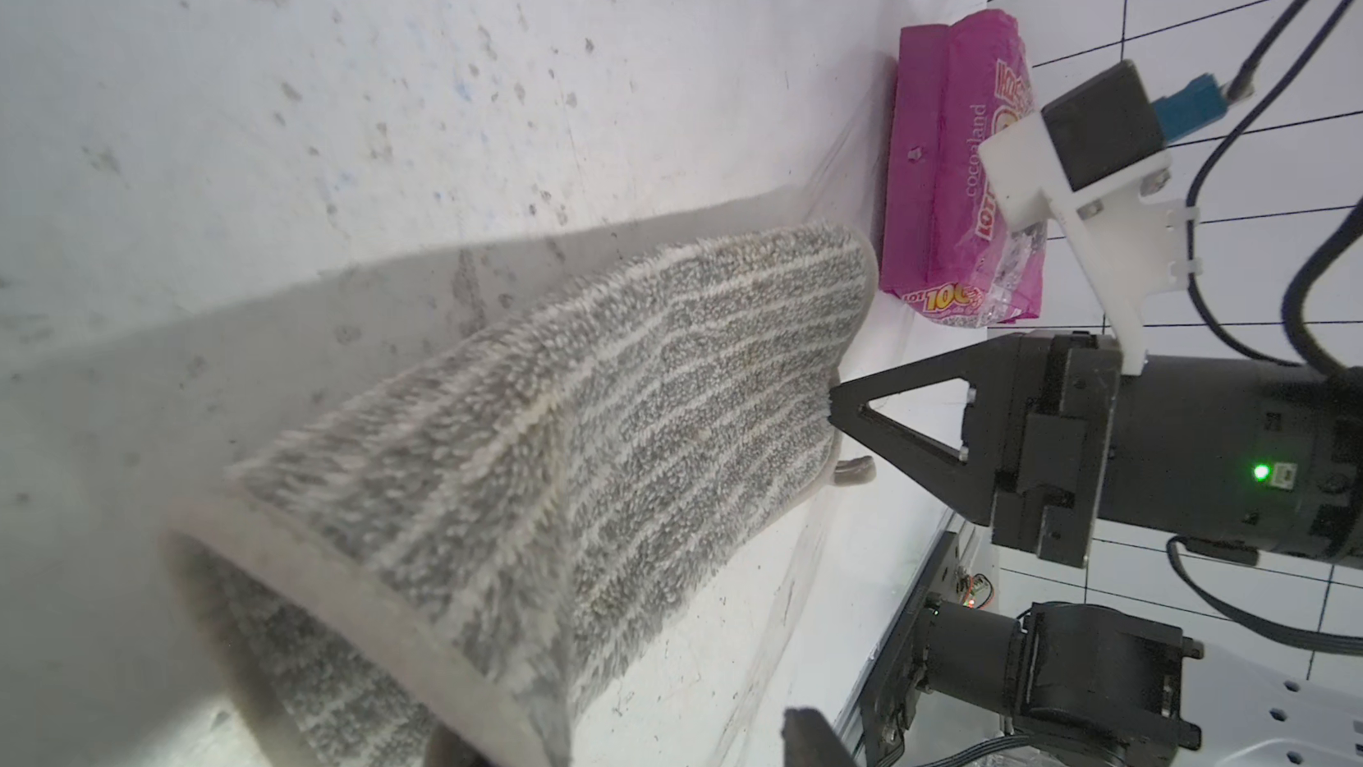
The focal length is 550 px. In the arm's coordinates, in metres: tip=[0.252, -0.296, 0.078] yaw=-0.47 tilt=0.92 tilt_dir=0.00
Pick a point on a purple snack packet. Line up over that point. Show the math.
Purple snack packet: pixel (961, 267)
Where the gripper would land: (449, 627)
Error right in the picture: about 0.269 m
Error up in the picture: about 0.104 m
Picture right, in the arm's axes = (cos(yaw), sin(yaw)) = (cos(-0.47), sin(-0.47)) = (0.892, -0.453)
Picture up, in the arm's axes = (-sin(yaw), cos(yaw)) = (0.453, 0.892)
Move = error right * picture right + error up * picture up = 0.269 * (0.892, -0.453) + 0.104 * (0.453, 0.892) = (0.287, -0.029) m
Goal = tip + move = (0.252, -0.296) + (0.287, -0.029) = (0.539, -0.325) m
Length of the move = sqrt(0.287^2 + (-0.029)^2) = 0.288 m
Lined up to begin with (within 0.02 m)? 0.288 >= 0.02, so no
